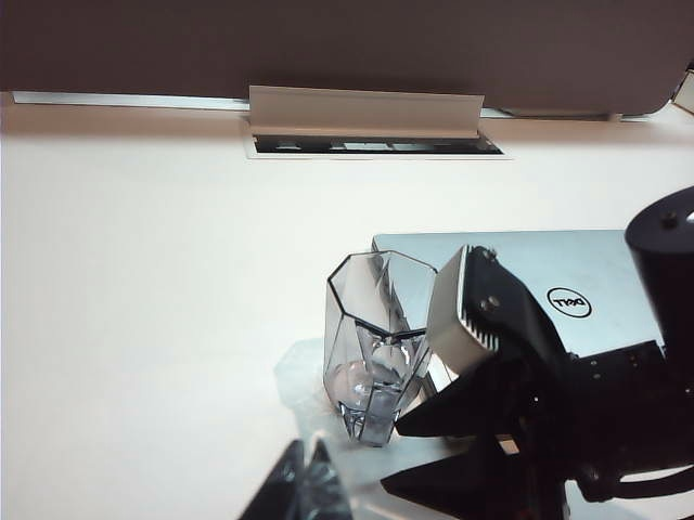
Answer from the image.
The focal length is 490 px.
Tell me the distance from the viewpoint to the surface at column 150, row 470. around 30.2 cm
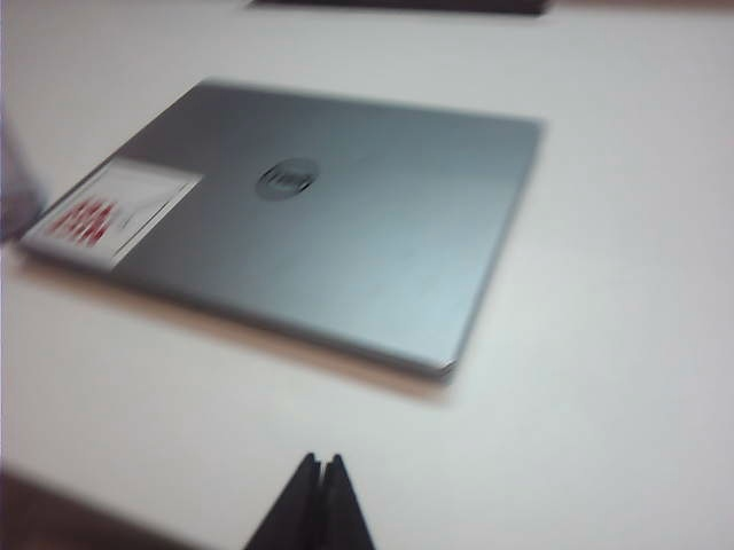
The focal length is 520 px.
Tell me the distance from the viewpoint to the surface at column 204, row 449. around 26.3 cm
